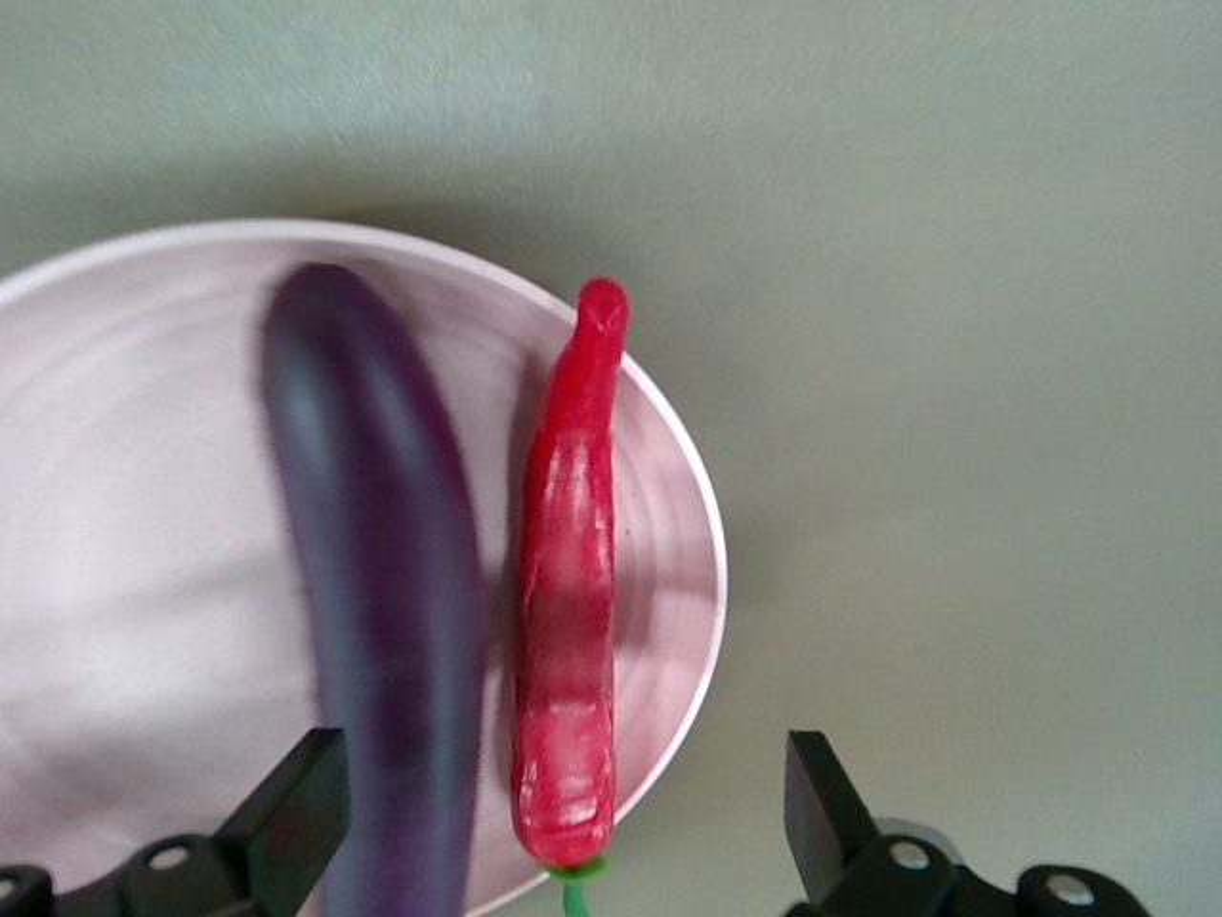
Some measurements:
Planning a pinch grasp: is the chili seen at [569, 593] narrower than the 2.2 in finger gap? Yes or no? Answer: Yes
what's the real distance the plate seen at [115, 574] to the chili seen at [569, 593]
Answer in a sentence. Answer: My estimate is 4.2 in.
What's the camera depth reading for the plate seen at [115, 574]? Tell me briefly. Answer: Approximately 6.7 in.
